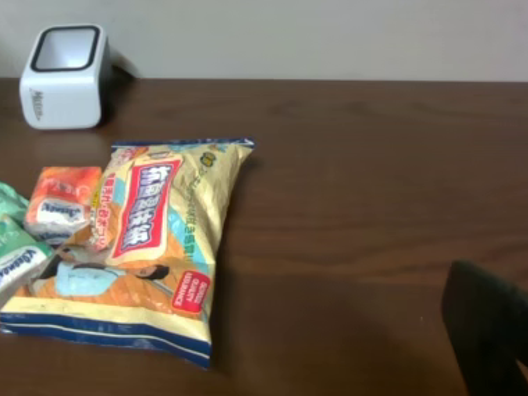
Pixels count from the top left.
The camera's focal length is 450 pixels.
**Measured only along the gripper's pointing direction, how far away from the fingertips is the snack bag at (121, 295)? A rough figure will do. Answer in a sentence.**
The gripper's remaining advance to be level with the snack bag at (121, 295) is 135 millimetres.

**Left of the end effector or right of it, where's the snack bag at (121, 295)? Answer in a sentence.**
The lateral correction needed for the snack bag at (121, 295) is to the left.

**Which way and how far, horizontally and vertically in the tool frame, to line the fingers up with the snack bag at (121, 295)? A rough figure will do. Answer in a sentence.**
The sideways and vertical offset from the gripper's axis to the snack bag at (121, 295) is 49 millimetres left and 120 millimetres down.

